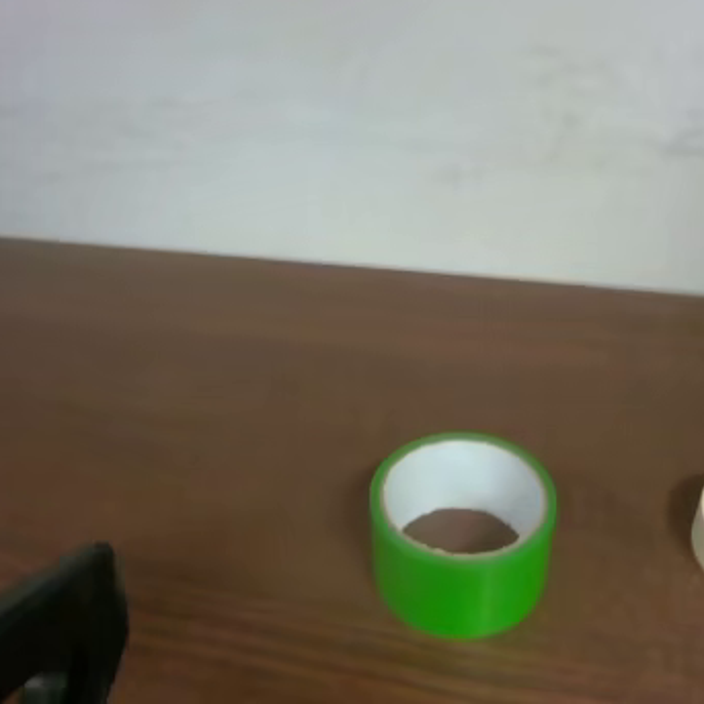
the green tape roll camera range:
29.0 cm
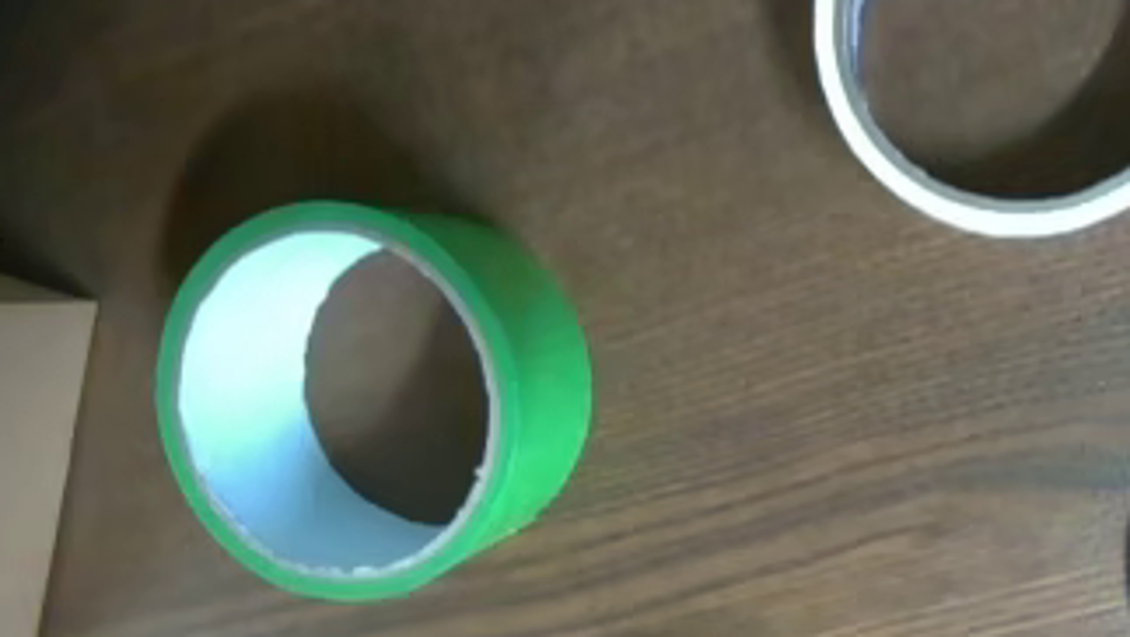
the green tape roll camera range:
27.4 cm
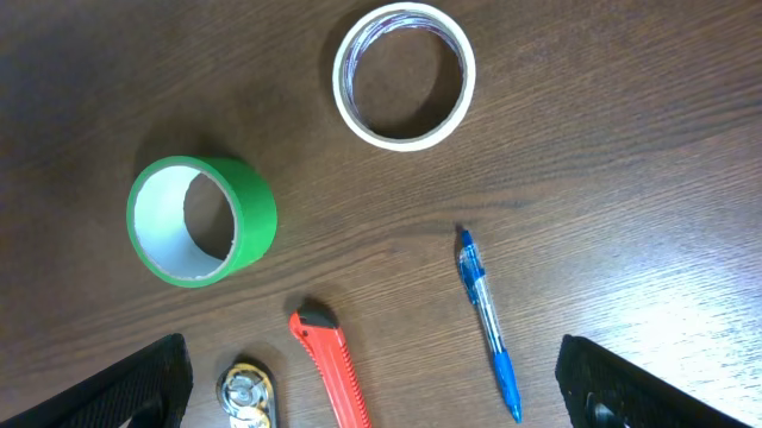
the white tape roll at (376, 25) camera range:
24.7 cm
